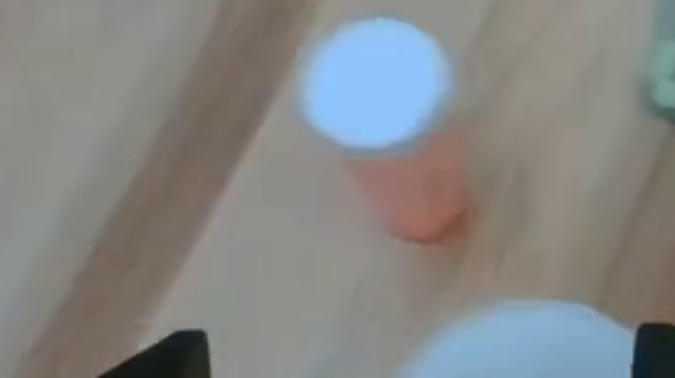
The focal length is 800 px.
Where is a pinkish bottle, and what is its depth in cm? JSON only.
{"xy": [377, 95], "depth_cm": 14.3}
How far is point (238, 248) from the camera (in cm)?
20.9
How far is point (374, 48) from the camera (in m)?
0.147
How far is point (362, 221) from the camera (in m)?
0.203
